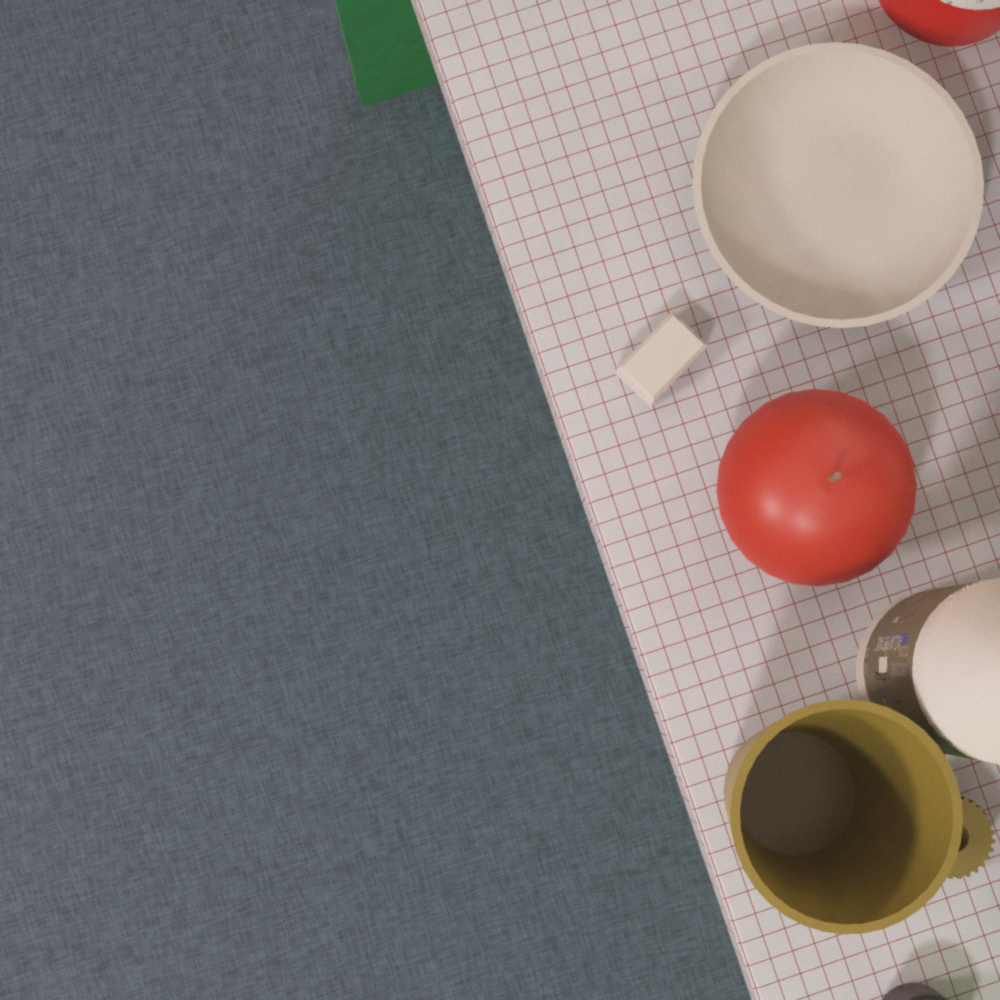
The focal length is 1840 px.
Query: Estimate the distance between the camera and pixel x=834, y=113. I need it in centimetres.
Result: 69.1 cm.
Query: distance from camera to pixel x=939, y=114 in centimetres?
Result: 67.6 cm.
Query: How far away from the viewer does the bowl @ x=838, y=185 sit in centimetres?
Result: 69.0 cm.
Query: Looking at this photo, what's the depth of the block @ x=661, y=358 in centimetres?
Result: 67.2 cm.
Query: how far away is the cup @ x=844, y=815 from the camera in this shot
I need it in centimetres.
Result: 66.9 cm.
Query: Compute the depth of pixel x=745, y=720 in camera coordinates. I need it in centimetres.
Result: 67.6 cm.
Query: What's farther from the viewpoint: pixel x=822, y=707 or pixel x=870, y=235?
Result: Pixel x=870, y=235.
